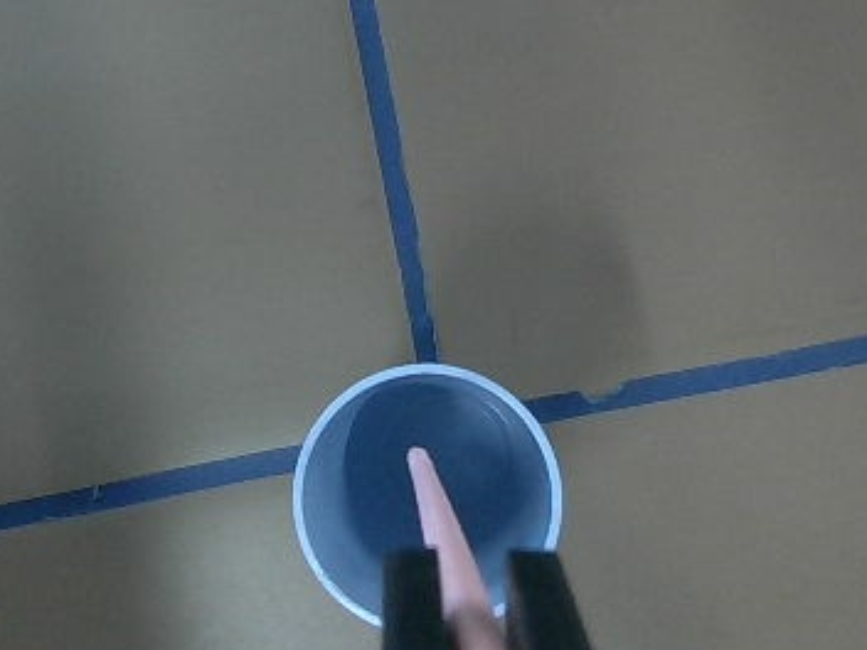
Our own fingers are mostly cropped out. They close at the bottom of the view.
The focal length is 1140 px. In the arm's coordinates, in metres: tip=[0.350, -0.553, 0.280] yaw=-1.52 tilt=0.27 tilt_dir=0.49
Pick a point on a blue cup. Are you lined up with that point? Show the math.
Blue cup: at (488, 444)
Going straight down, the gripper lands at: (473, 629)
Gap right in the image ~ -0.005 m
Gap up in the image ~ 0.011 m
Image right, in the arm's axes = (cos(yaw), sin(yaw)) = (cos(-1.52), sin(-1.52)) = (0.051, -0.999)
Image up, in the arm's axes = (-sin(yaw), cos(yaw)) = (0.999, 0.051)
Move = gap right * image right + gap up * image up = -0.005 * (0.051, -0.999) + 0.011 * (0.999, 0.051) = (0.011, 0.006) m
Target = tip + move = (0.350, -0.553) + (0.011, 0.006) = (0.361, -0.547) m
Length of the move = sqrt(0.011**2 + 0.006**2) = 0.013 m
Lined up (within 0.02 m)? 0.013 < 0.02, so yes
